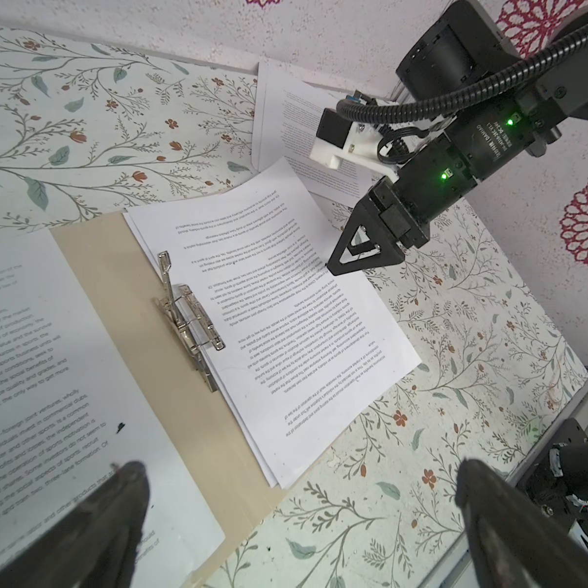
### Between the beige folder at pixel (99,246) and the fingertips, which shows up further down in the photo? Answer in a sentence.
The fingertips are further down in the photo.

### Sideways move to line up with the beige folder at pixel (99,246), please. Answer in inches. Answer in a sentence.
To line the gripper up with the beige folder at pixel (99,246), it needs to move 8 in to the left.

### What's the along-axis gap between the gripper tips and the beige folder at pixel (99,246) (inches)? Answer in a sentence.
Ignoring sideways offset, the beige folder at pixel (99,246) is ahead of the fingertips along the gripper's axis by 10 in.

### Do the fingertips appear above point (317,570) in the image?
Yes.

